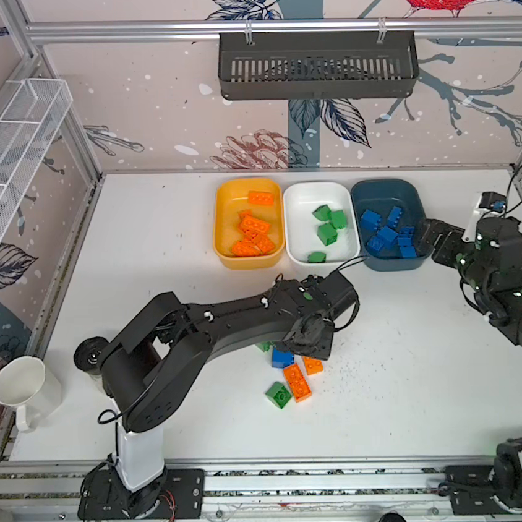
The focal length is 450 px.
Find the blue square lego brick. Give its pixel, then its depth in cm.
(370, 220), 108.8 cm
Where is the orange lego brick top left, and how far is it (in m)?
(246, 247), 1.055 m
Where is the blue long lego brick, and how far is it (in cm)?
(395, 214), 109.9 cm
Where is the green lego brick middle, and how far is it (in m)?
(339, 218), 1.087 m
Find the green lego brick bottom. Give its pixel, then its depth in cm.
(277, 389), 83.9 cm
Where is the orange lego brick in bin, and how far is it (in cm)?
(255, 197), 115.9 cm
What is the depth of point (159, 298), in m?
0.511
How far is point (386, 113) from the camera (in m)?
1.160
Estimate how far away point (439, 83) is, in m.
1.086
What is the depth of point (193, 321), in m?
0.507
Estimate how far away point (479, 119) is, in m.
1.161
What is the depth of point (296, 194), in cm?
110.7
